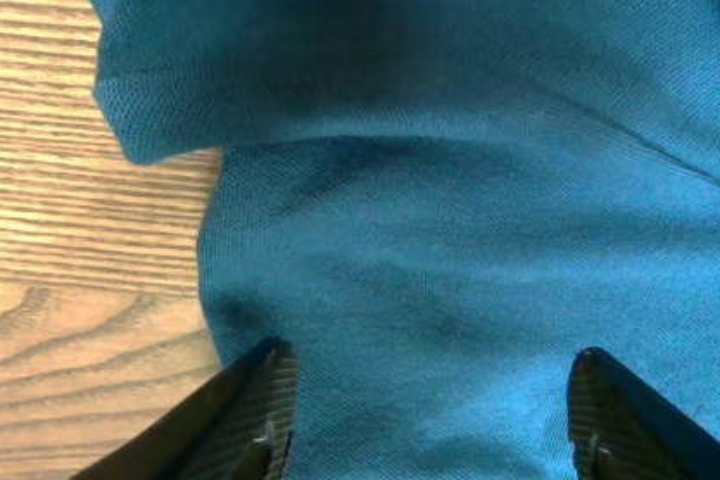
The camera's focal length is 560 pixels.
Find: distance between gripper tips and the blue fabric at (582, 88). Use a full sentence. The blue fabric lies roughly 7.4 cm from the fingertips.
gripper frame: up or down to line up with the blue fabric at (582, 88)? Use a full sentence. In the gripper's frame, pointing straight at the blue fabric at (582, 88) requires the gripper to move up.
